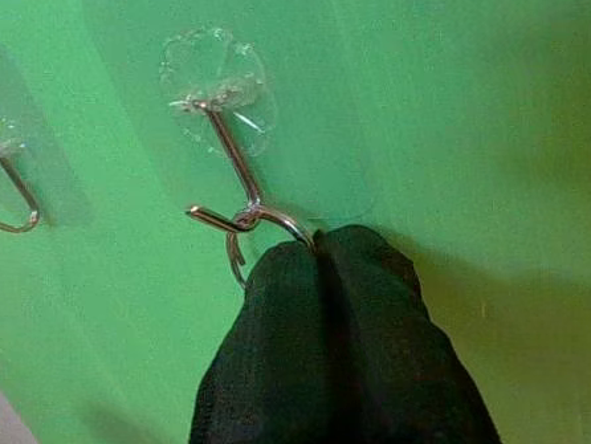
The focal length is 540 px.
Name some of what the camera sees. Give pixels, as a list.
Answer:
- metal key ring [286,220]

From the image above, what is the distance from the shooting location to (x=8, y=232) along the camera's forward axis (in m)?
0.186

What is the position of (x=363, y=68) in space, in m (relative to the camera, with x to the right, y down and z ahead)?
(0.010, -0.023, 0.081)

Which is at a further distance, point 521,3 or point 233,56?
point 233,56

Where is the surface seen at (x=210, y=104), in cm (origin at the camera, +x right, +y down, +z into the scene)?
(-1.6, -2.2, 10.1)

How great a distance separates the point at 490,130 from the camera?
0.076 m

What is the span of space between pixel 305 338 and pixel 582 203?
0.042 metres

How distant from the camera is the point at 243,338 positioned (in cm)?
7.2

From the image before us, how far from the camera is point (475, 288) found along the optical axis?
0.093 metres

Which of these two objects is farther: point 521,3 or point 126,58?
point 126,58

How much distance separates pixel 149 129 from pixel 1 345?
214 mm

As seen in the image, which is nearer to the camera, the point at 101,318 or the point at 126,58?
the point at 126,58

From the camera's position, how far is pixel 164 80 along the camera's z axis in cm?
10.4

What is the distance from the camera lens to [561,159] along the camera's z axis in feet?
0.239

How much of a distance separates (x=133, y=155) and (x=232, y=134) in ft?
0.110

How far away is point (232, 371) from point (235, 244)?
0.051 m

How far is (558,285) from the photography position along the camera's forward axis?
0.084 meters

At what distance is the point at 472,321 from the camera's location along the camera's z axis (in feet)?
0.318
